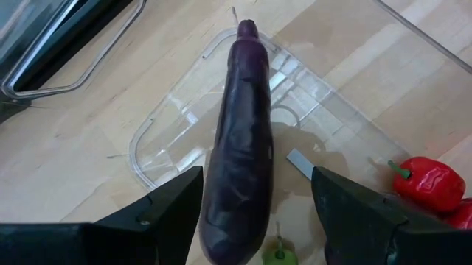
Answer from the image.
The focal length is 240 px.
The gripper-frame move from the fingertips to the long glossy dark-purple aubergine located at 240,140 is 0.9 cm left, 1.1 cm up and 1.7 cm forward.
